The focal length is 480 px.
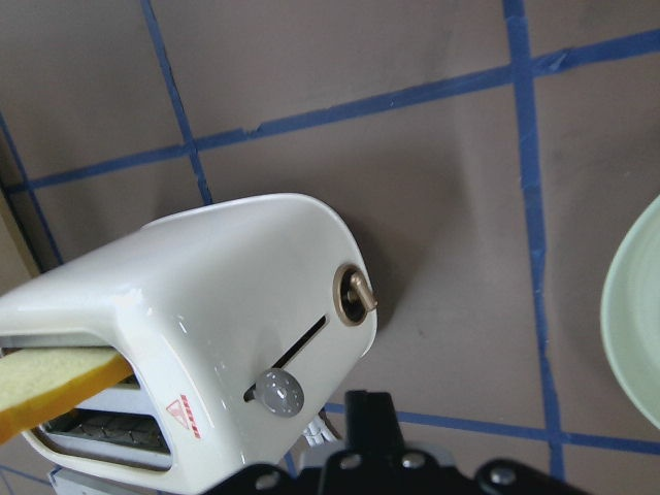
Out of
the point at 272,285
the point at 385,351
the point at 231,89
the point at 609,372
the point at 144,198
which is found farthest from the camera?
the point at 144,198

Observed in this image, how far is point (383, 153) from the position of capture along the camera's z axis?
11.96 inches

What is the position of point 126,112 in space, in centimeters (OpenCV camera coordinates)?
(-17.3, -10.9, 39.3)

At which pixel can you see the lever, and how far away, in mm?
(279, 393), 216 mm

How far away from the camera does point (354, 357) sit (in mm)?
314

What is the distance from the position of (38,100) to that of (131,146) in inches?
4.63

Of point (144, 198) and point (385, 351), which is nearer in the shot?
point (385, 351)

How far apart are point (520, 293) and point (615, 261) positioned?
0.060 metres

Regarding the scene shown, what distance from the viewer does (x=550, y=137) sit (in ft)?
0.841

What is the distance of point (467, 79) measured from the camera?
26.4 centimetres

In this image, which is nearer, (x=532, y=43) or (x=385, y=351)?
(x=532, y=43)

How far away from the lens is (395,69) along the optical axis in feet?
0.917

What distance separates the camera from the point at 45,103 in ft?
1.428

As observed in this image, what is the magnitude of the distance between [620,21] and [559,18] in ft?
0.088

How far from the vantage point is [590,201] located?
0.850ft

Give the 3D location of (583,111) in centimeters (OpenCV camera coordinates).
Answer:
(12.7, -6.8, 24.4)

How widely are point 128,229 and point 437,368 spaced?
1.008 feet

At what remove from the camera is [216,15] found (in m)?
0.320
